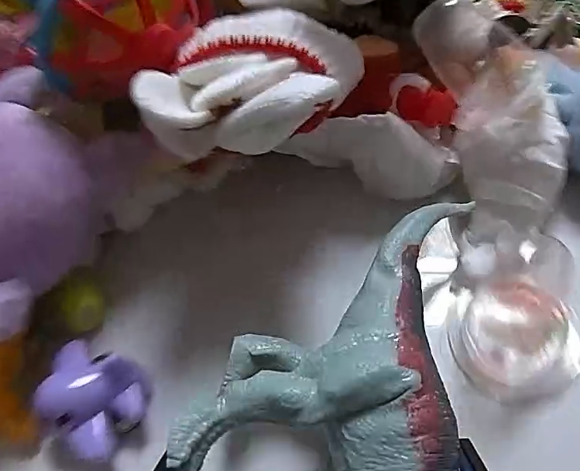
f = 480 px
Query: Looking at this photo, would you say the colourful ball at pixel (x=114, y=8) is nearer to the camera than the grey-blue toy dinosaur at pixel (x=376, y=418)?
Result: No
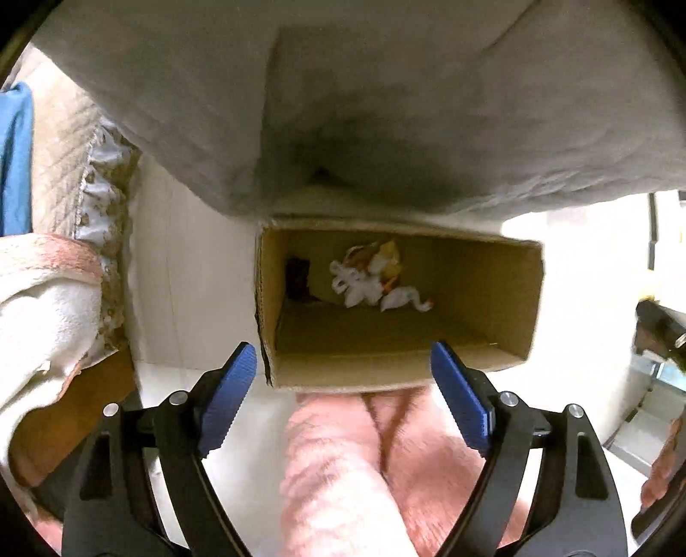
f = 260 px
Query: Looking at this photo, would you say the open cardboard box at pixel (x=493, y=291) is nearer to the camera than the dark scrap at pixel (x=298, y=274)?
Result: Yes
